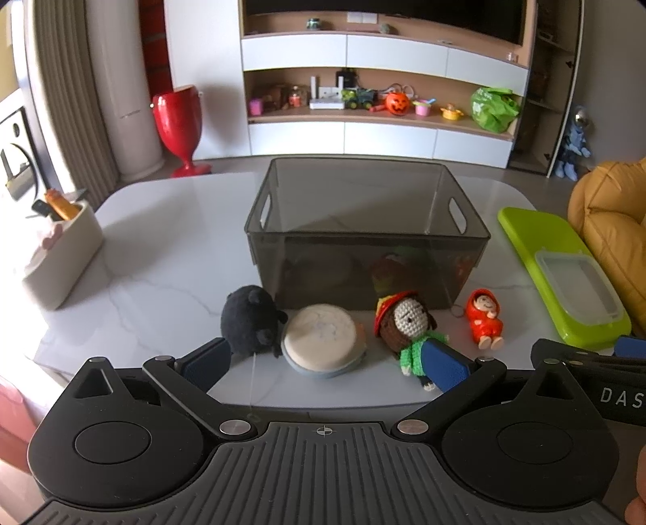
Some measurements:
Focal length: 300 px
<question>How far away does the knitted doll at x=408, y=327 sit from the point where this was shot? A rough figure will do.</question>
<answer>~35 centimeters</answer>
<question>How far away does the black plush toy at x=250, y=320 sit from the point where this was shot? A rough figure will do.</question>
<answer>~35 centimeters</answer>
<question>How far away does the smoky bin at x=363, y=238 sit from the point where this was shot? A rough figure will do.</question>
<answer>~35 centimeters</answer>
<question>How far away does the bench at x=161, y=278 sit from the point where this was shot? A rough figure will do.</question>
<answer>~50 centimeters</answer>
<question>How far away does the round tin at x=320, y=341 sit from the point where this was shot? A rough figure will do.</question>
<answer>~36 centimeters</answer>
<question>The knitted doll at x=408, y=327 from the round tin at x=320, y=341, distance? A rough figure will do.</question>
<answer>~11 centimeters</answer>
